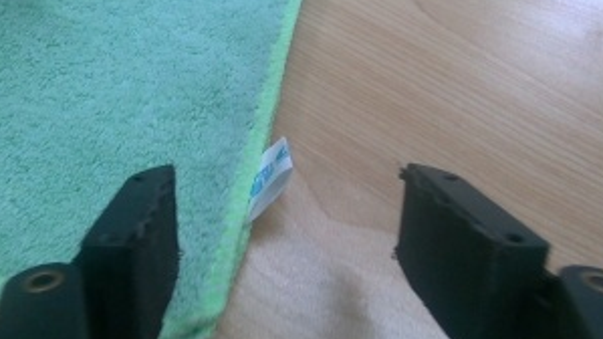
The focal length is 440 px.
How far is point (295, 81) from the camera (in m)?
0.172
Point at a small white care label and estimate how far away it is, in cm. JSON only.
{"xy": [277, 166], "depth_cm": 13.6}
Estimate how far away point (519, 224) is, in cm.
7.2
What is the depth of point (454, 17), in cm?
18.8
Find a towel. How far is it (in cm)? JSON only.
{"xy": [101, 77], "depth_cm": 16.4}
